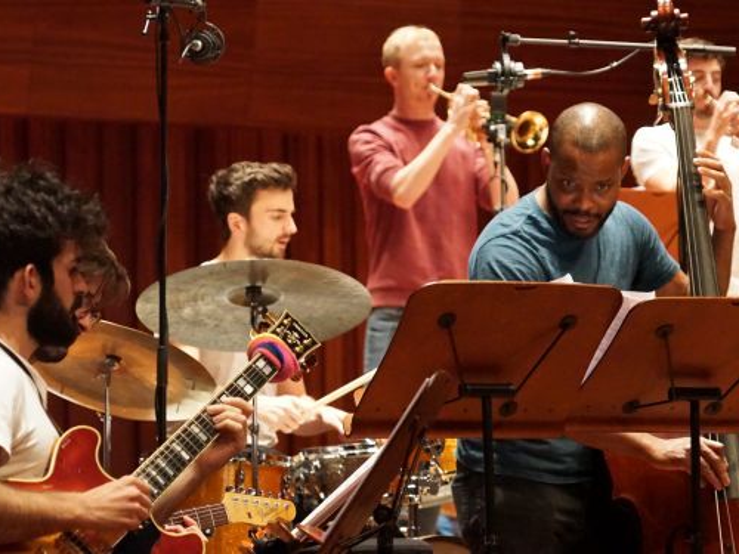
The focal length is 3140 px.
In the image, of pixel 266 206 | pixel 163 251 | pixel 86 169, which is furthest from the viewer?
pixel 86 169

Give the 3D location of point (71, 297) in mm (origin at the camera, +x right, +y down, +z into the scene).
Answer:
(-660, 46, 6954)

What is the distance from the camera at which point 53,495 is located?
647 cm

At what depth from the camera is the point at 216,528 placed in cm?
1005

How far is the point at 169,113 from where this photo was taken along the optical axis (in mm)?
15017

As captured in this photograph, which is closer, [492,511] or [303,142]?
[492,511]

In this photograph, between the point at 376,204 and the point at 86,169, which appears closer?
the point at 376,204

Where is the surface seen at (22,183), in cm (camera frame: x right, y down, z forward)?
(-77, -21, 695)

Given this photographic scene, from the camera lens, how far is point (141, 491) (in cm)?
670

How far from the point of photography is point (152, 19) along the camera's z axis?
874 centimetres

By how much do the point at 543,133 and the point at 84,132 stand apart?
2.81 meters

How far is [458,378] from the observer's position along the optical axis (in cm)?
716

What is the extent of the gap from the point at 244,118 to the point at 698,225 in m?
7.04

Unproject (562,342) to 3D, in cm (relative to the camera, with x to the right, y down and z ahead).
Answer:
(44, 15, 719)

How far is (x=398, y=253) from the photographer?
1239 cm

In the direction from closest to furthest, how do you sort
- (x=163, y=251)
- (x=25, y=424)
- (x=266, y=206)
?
(x=25, y=424) → (x=163, y=251) → (x=266, y=206)

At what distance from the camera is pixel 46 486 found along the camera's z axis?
659 cm

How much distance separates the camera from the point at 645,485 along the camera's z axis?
8.19 m

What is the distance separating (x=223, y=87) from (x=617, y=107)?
240 cm

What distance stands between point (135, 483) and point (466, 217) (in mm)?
6154

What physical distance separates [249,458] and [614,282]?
8.15 feet

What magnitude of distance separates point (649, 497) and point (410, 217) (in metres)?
4.33

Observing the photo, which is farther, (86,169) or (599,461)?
(86,169)
